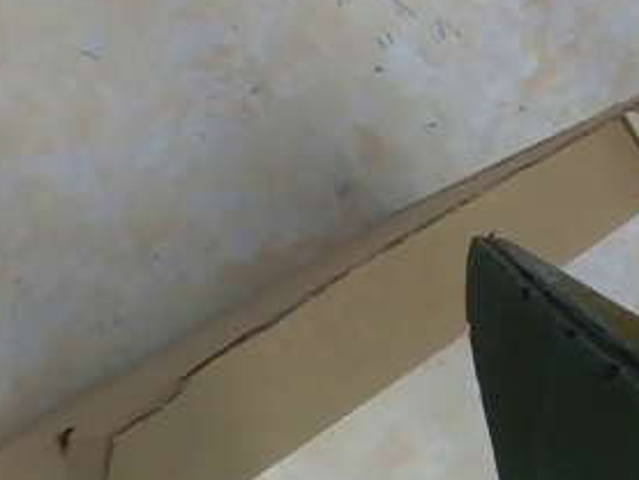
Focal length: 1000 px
Under 90 millimeters from the camera, point 95,448?
Answer:
No
What's nearer the camera in this picture, the box at 347,321 or point 3,243? Reply in plain English.
Answer:
When the box at 347,321 and point 3,243 are compared by distance to the camera, the closer is the box at 347,321.
Is the separation between point 128,38 and the camera under 700 millimeters?
Answer:
Yes
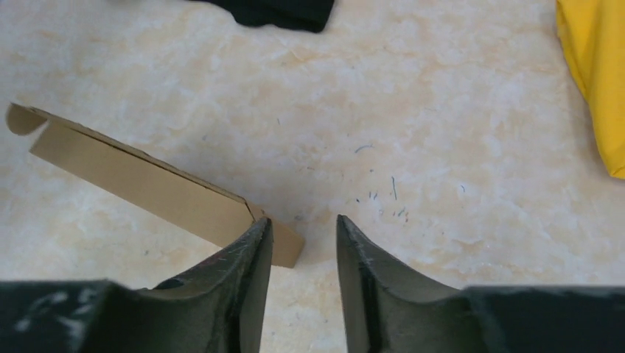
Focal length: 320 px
Under 400 millimeters from the camera, point 186,215?
Answer:
Yes
What's nearer the camera in this picture, the box at 147,187 or point 413,197? Reply in plain English.
Answer:
When the box at 147,187 and point 413,197 are compared by distance to the camera, the closer is the box at 147,187.
Is the separation between point 332,173 and the camera under 100 millimeters?
Answer:
No
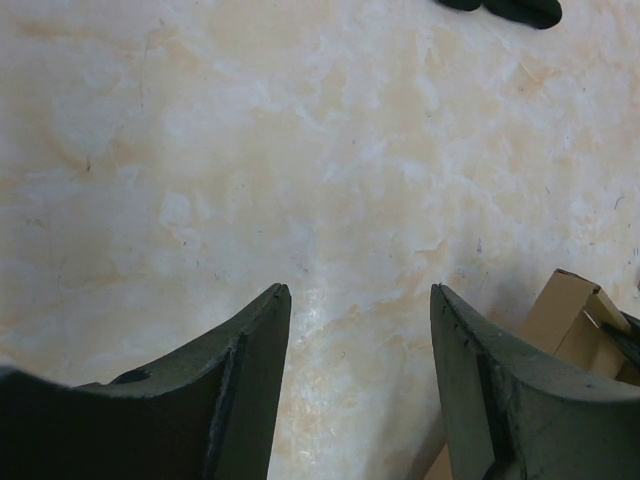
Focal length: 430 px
Under 700 millimeters from the camera, point 589,93?
Answer:
Yes
What's nearer the camera in this picture, point 479,283 or point 198,204? Reply in plain English.
Answer:
When point 479,283 and point 198,204 are compared by distance to the camera, the closer is point 198,204.
Is the separation between point 245,159 and the camera under 600 millimeters?
Answer:
Yes
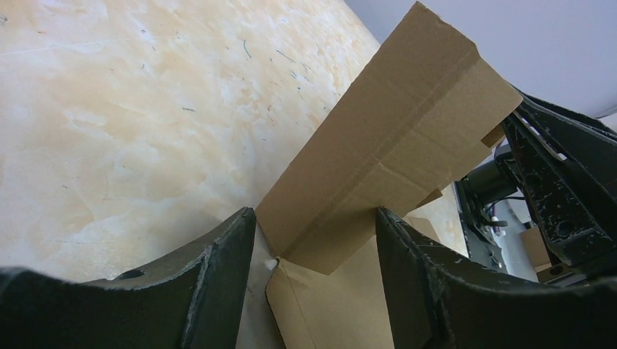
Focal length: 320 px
Under 70 millimeters from the camera, the box at 407,116?
Answer:
No
What's nearer the camera in this picture, point 231,177 or point 77,99? Reply in plain English.
Answer:
When point 231,177 and point 77,99 are compared by distance to the camera, the closer is point 77,99.
Is the separation between point 440,30 and the camera under 86 millimeters?
Answer:
No
